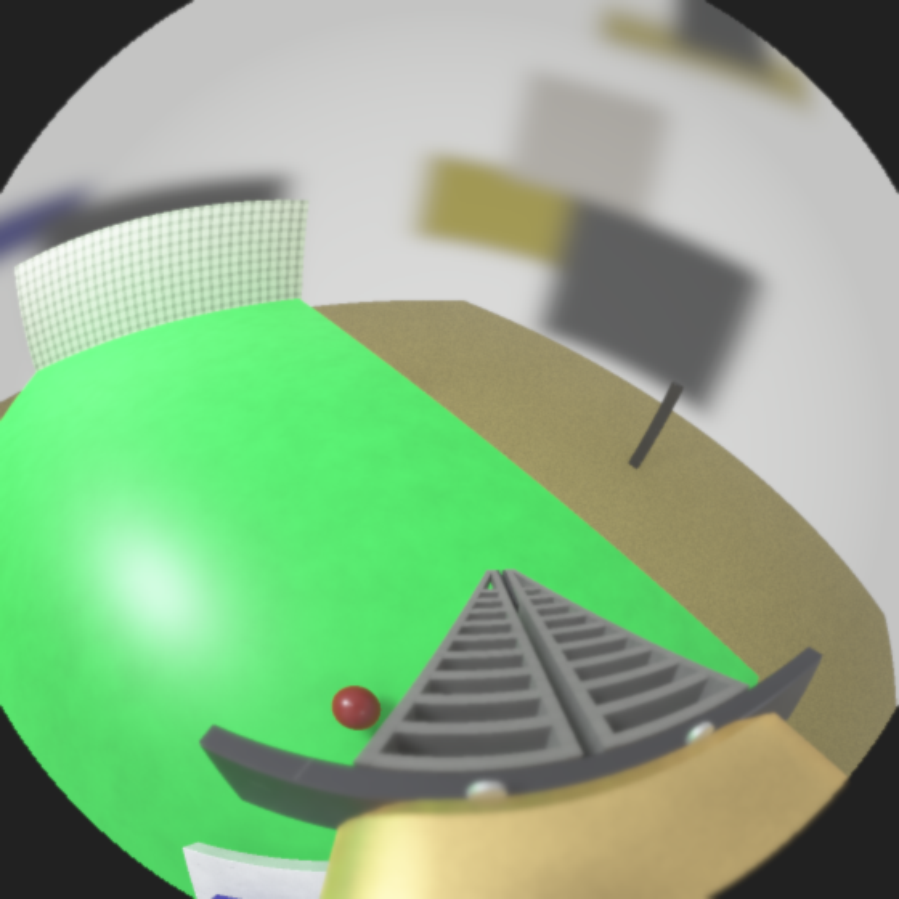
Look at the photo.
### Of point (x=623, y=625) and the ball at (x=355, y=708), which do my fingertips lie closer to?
The ball at (x=355, y=708) — that one's closer.

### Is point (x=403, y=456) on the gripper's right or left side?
Looks like left.

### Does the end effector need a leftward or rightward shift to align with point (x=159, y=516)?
Left!

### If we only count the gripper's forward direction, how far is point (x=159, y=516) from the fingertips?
15.4 cm forward.

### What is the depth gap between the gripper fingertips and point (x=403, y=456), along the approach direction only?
Roughly 34.4 cm ahead of the tips.

